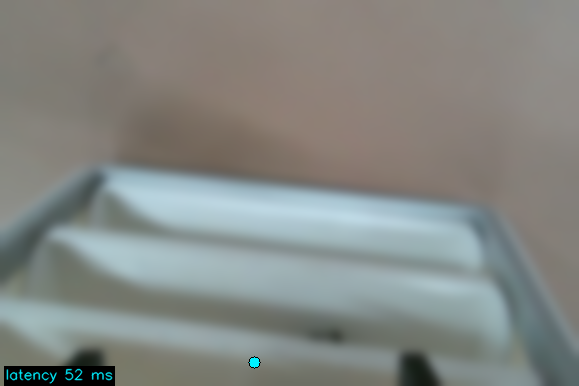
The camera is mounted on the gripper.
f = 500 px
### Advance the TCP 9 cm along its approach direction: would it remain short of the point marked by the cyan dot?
no

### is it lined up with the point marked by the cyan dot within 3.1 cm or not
yes

